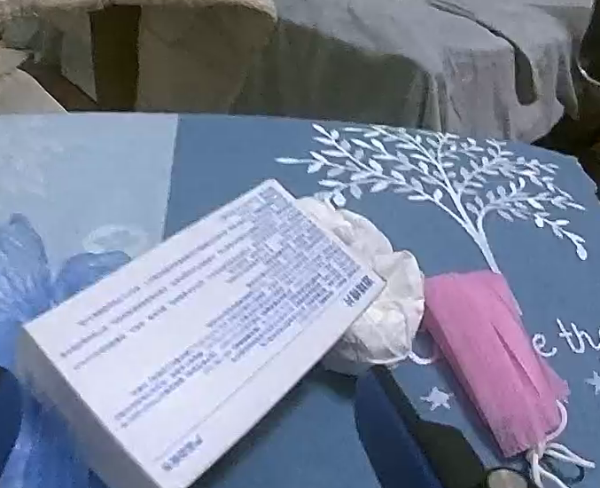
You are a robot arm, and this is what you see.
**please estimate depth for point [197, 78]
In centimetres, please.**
62.5

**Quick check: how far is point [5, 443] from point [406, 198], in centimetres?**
26.5

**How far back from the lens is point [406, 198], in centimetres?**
31.9

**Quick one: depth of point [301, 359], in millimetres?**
145

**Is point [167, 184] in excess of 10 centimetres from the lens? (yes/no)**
yes

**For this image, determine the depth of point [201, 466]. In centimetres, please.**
11.5

